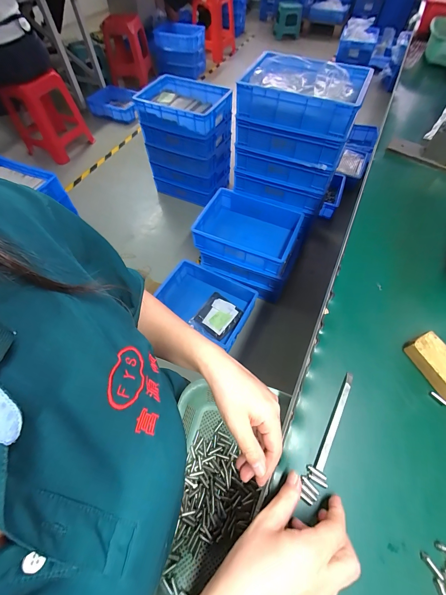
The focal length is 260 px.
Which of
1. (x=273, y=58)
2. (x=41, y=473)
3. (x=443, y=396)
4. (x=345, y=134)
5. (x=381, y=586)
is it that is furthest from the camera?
(x=273, y=58)

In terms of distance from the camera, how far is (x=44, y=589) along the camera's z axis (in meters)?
0.14

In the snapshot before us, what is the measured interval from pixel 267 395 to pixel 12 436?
8.67 inches

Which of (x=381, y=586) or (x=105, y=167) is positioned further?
(x=105, y=167)

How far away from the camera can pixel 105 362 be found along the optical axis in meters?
0.19

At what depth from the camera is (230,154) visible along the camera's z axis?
1.60m

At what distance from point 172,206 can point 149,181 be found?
16.35 inches

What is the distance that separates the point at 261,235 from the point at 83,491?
1216 millimetres

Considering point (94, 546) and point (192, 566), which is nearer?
point (94, 546)

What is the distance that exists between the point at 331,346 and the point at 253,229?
0.99 metres

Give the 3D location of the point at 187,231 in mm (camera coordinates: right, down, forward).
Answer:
(-224, -418, 1660)

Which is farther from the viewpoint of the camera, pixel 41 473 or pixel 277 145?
pixel 277 145

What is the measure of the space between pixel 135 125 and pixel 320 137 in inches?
64.13

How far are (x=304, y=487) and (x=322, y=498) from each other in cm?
2.1

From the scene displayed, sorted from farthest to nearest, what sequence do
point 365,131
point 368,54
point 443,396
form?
point 368,54 > point 365,131 > point 443,396

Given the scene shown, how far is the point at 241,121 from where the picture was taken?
0.95 metres

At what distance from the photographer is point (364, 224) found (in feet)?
1.70

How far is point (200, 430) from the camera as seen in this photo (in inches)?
17.14

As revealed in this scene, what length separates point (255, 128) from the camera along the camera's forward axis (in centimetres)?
94.8

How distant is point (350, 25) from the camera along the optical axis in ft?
5.92

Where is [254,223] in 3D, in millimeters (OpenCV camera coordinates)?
(152, -354, 1253)

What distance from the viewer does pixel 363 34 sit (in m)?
1.86

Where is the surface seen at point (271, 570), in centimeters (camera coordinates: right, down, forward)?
(3.9, 21.7, 20.8)
